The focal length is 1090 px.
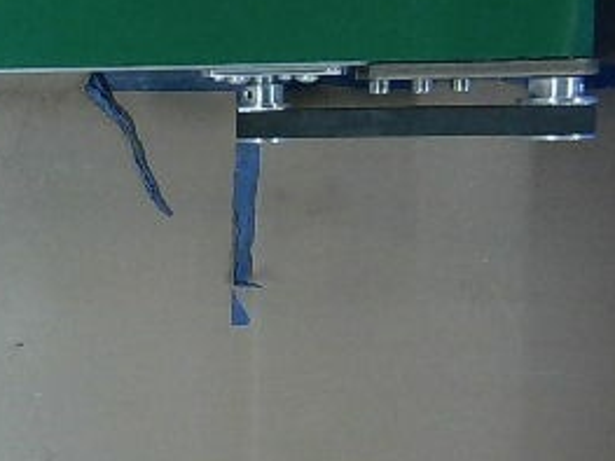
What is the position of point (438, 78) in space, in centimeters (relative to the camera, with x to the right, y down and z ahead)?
(4.4, -5.1, 37.9)

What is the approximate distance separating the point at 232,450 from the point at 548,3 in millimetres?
217

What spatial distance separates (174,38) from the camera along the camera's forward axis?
1.201ft

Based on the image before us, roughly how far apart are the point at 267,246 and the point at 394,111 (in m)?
0.09

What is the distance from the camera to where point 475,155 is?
460 millimetres

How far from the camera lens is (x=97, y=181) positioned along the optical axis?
1.438 ft

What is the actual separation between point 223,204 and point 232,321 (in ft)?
0.16

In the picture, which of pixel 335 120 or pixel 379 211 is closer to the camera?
pixel 335 120

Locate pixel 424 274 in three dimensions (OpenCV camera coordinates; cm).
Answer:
(4.8, 1.9, 46.3)

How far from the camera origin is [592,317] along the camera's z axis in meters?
0.47

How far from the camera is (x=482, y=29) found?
0.38 metres

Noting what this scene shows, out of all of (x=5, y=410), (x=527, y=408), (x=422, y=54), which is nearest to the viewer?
(x=422, y=54)

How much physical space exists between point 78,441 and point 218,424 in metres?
0.06

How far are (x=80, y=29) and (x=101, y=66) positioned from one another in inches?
0.56

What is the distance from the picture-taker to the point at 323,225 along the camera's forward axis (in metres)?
0.45

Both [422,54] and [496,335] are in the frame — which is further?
[496,335]

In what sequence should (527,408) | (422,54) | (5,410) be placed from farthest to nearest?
(527,408)
(5,410)
(422,54)

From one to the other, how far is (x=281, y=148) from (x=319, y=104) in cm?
5.1

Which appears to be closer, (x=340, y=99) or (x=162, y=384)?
(x=340, y=99)

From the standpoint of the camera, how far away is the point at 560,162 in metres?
0.47

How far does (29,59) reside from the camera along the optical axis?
1.179 ft

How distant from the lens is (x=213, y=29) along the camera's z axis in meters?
0.37

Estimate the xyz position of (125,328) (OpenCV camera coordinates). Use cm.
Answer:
(-7.6, 4.1, 44.7)
